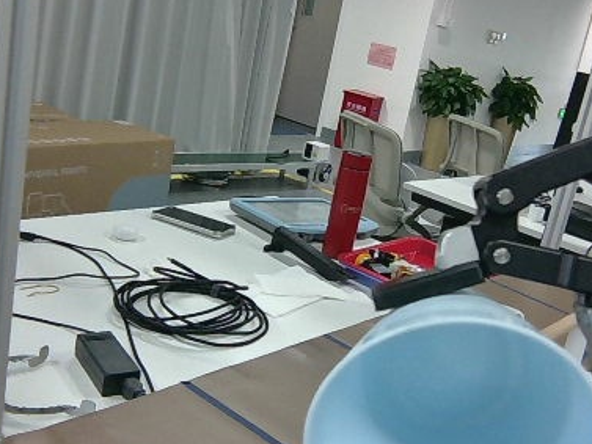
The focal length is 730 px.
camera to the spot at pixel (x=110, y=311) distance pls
1081 millimetres
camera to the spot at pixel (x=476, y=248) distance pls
242 millimetres
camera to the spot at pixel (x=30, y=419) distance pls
791 millimetres
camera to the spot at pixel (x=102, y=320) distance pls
1043 millimetres
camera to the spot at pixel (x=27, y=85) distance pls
512 millimetres
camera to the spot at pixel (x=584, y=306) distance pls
242 millimetres
